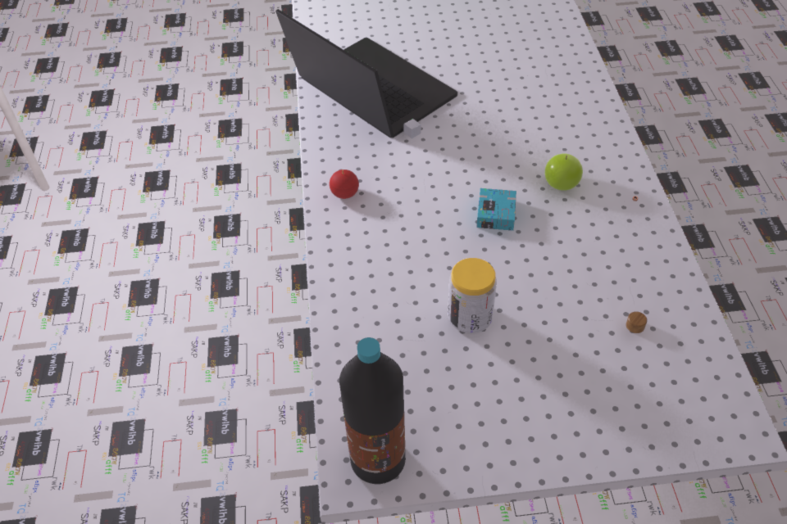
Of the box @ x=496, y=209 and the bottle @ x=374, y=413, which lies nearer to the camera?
bottle
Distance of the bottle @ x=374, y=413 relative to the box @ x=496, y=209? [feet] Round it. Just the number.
2
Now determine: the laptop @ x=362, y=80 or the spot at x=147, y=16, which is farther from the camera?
spot at x=147, y=16
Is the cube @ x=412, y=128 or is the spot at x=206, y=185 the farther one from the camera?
spot at x=206, y=185
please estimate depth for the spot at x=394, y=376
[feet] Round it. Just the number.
4
